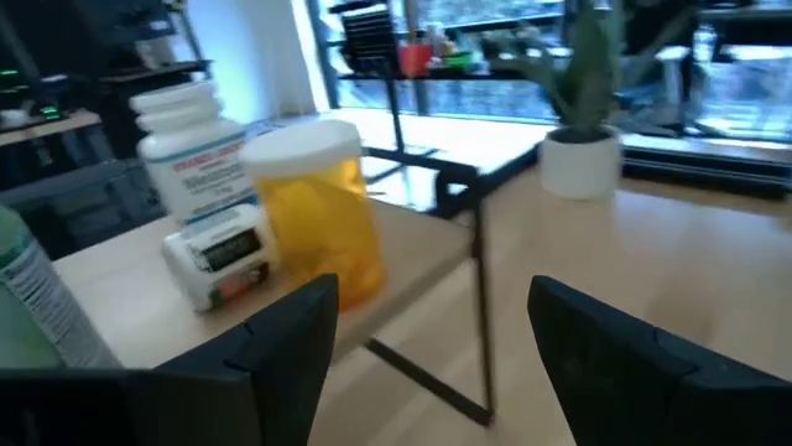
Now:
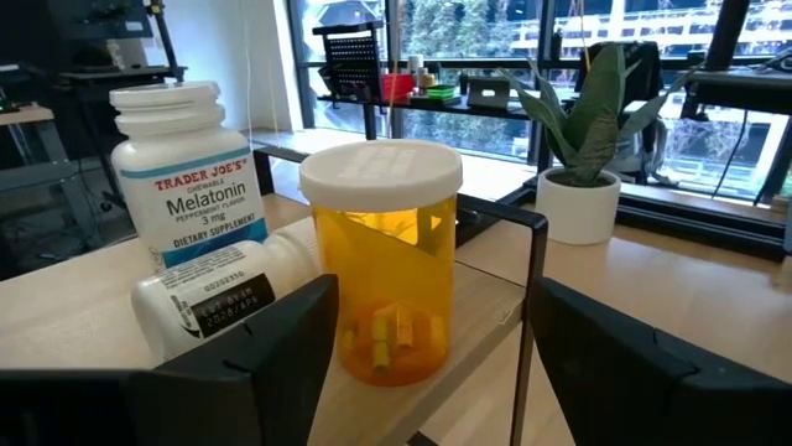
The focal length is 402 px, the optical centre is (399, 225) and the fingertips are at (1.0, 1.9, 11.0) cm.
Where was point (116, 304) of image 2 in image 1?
[156, 262]
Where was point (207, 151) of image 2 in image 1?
[210, 137]
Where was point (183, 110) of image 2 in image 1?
[188, 107]
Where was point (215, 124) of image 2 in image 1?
[215, 115]
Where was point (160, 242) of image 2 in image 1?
[183, 211]
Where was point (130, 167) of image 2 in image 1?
[153, 155]
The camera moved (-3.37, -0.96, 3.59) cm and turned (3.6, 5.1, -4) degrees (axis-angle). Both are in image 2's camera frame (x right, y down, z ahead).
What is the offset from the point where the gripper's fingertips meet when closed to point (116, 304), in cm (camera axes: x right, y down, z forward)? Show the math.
Same point in image 1: (156, 262)
Lens distortion: small
Without the rotation = (156, 262) rotated by (-3.6, -5.1, 4) degrees = (99, 271)
Shift in y = 271 - 304 = -33 px
Pixels from centre = 271 - 225 = 46 px
Depth = (focal length * move down - pixels from centre * move ahead) / shift = (402 * (-0.96) - 46 * 3.59) / (-33) = (-385.92 - 165.14) / (-33) = -551.06 / (-33) = 16.7 cm
Right of the camera = (x - centre x) * depth / focal length = (116 - 399) * 16.7 / 402 = -11.8 cm
Down from the camera = (y - centre y) * depth / focal length = (304 - 225) * 16.7 / 402 = 3.3 cm
From the fingertips = (right, down, depth) - fingertips = (-11.8, 3.3, 16.7) - (1.0, 1.9, 11.0) = (-12.8, 1.4, 5.7) cm
Would closing now pinch that exact spot? no
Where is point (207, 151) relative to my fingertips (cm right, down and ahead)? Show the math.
Same point in image 1: (210, 137)
Lens distortion: small
Without the rotation = (210, 137) rotated by (-3.6, -5.1, 4) degrees = (173, 145)
Shift in x = 173 - 207 = -34 px
Pixels from centre = 173 - 399 = -226 px
Depth = (focal length * move right - pixels from centre * move ahead) / shift = (402 * (-3.37) - (-226) * 3.59) / (-34) = (-1354.74 - (-811.34)) / (-34) = -543.4 / (-34) = 16.0 cm
Right of the camera = (x - centre x) * depth / focal length = (207 - 399) * 16.0 / 402 = -7.6 cm
Down from the camera = (y - centre y) * depth / focal length = (151 - 225) * 16.0 / 402 = -2.9 cm
From the fingertips = (right, down, depth) - fingertips = (-7.6, -2.9, 16.0) - (1.0, 1.9, 11.0) = (-8.6, -4.8, 5.0) cm
Would closing now pinch that exact spot? no
